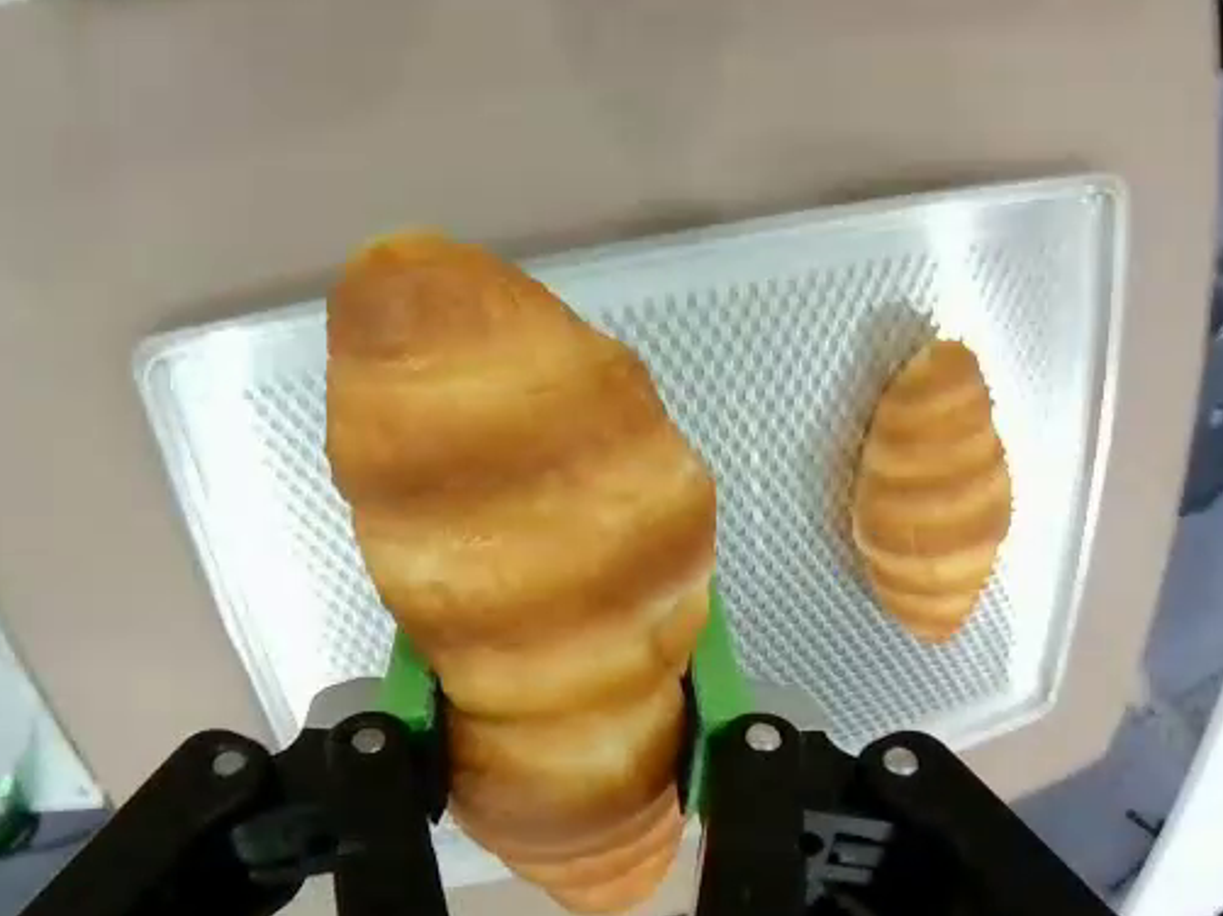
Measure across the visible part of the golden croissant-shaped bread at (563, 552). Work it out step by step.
Physical span ≈ 4.5 cm
Edge pixels: (395, 613), (711, 500)
Apparent span = √((711 − 395)² + (613 − 500)²) = 336 px
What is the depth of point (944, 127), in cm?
31.7
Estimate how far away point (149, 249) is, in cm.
29.0
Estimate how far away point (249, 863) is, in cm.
9.1
